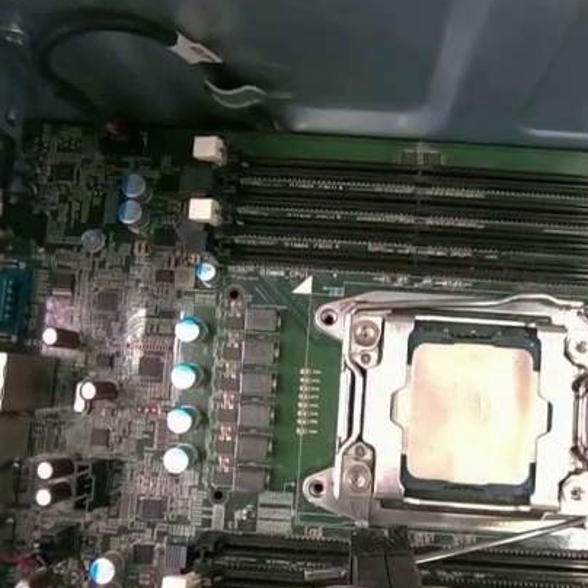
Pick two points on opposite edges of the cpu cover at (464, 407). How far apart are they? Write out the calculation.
Physical size ≈ 7.4 cm
Edge pixels: (461, 530), (467, 299)
Apparent size = √((467 − 461)² + (530 − 299)²) = 231 px
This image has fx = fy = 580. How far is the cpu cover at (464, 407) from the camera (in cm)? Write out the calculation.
Depth = focal length × physical size ÷ apparent size = 580 × 7.4 ÷ 231 = 18.6 cm
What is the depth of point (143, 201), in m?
0.193
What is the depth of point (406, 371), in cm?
18.4
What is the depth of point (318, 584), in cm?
18.0
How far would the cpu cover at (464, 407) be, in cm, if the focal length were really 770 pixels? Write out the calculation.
Depth = focal length × physical size ÷ apparent size = 770 × 7.4 ÷ 231 = 24.7 cm
